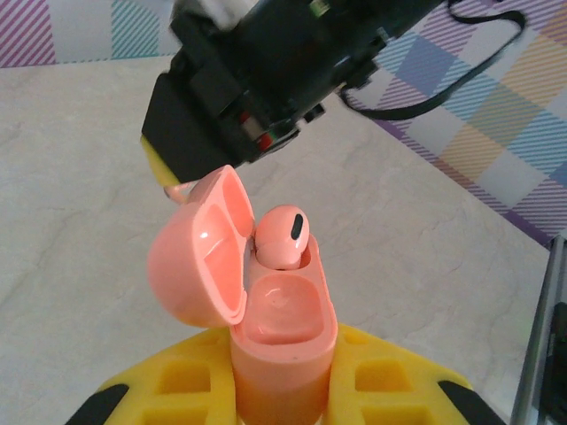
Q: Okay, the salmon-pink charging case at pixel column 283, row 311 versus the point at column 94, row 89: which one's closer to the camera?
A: The salmon-pink charging case at pixel column 283, row 311
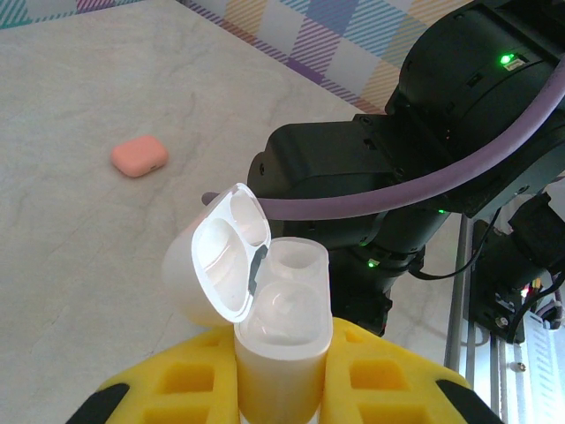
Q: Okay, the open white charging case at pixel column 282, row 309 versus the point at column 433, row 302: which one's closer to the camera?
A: The open white charging case at pixel column 282, row 309
